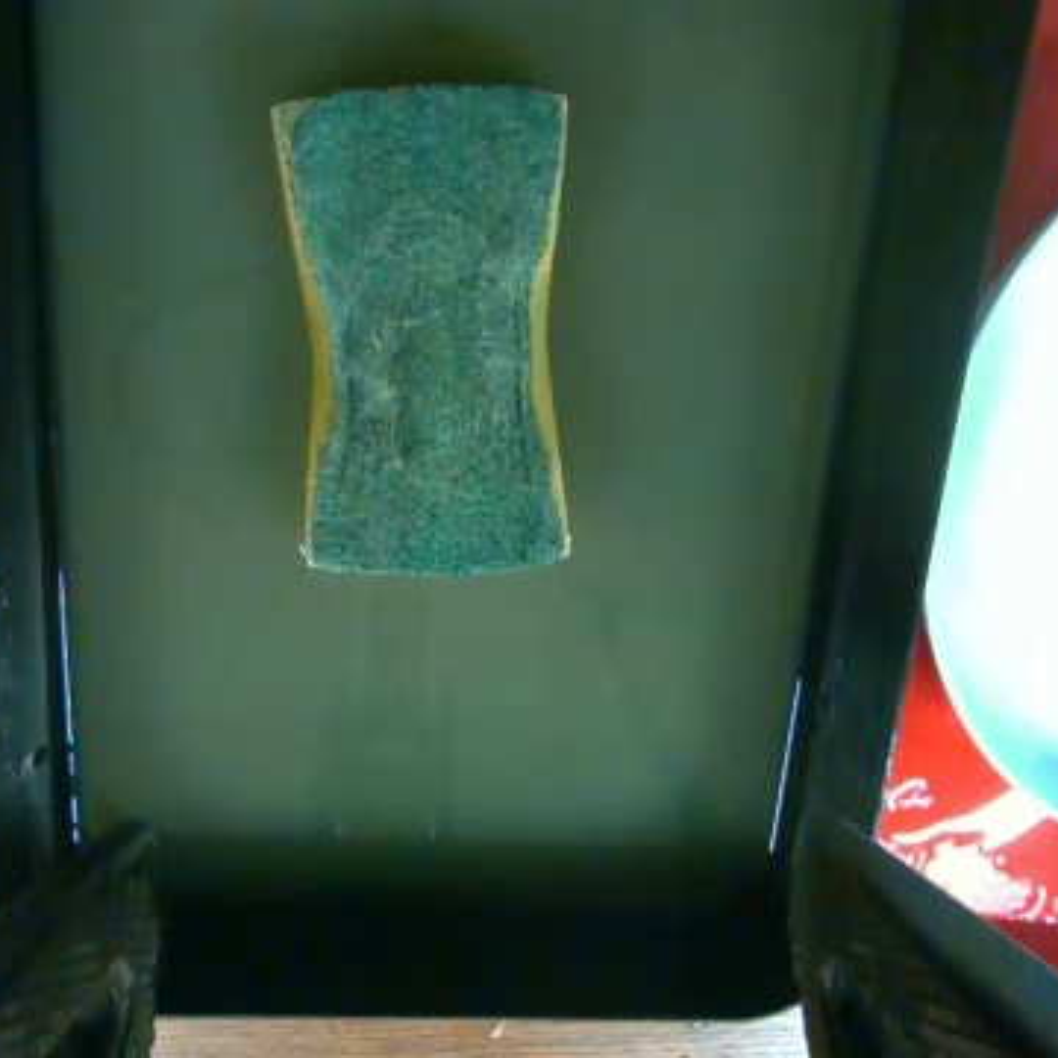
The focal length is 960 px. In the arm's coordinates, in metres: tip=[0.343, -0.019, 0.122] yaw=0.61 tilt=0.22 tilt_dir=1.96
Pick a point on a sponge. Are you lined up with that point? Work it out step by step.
Sponge: pixel (418, 166)
Going straight down, the gripper lands at: (456, 575)
Gap right in the picture ~ -0.007 m
Gap up in the picture ~ 0.078 m
Picture right, in the arm's axes = (cos(yaw), sin(yaw)) = (cos(0.61), sin(0.61)) = (0.820, 0.573)
Picture up, in the arm's axes = (-sin(yaw), cos(yaw)) = (-0.573, 0.820)
Move = gap right * picture right + gap up * picture up = -0.007 * (0.820, 0.573) + 0.078 * (-0.573, 0.820) = (-0.050, 0.060) m
Target = tip + move = (0.343, -0.019) + (-0.050, 0.060) = (0.293, 0.041) m
Length of the move = sqrt((-0.050)**2 + 0.060**2) = 0.078 m
Lined up (within 0.02 m)? 0.078 >= 0.02, so no
